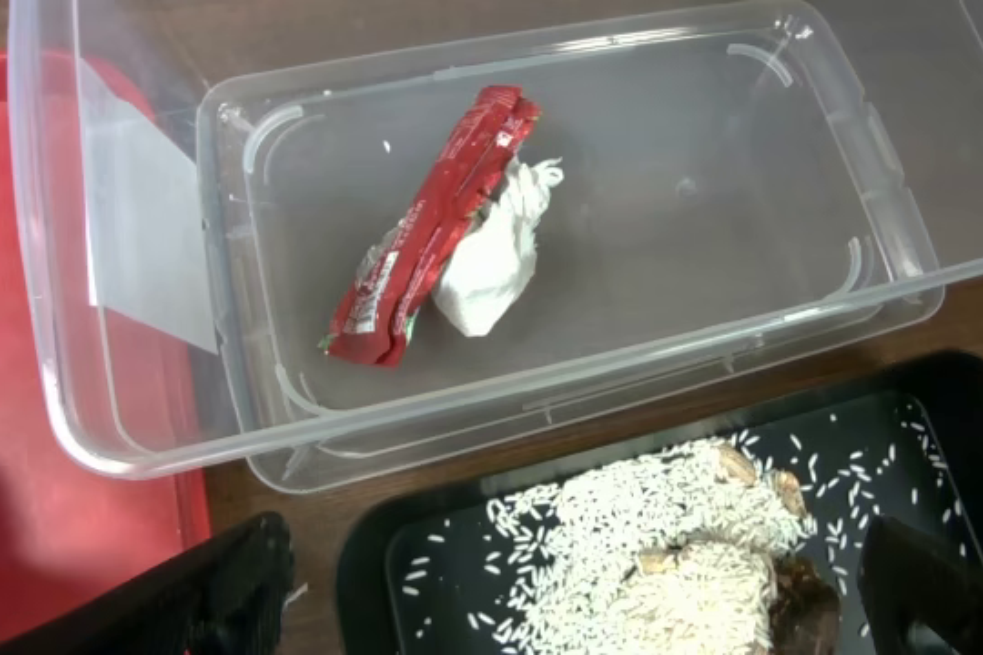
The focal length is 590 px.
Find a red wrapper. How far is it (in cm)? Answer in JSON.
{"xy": [401, 270], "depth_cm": 21.4}
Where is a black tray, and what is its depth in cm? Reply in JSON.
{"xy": [938, 403], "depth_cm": 26.2}
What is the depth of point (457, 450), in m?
0.238
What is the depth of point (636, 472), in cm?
24.4
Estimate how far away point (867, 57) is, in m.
0.283
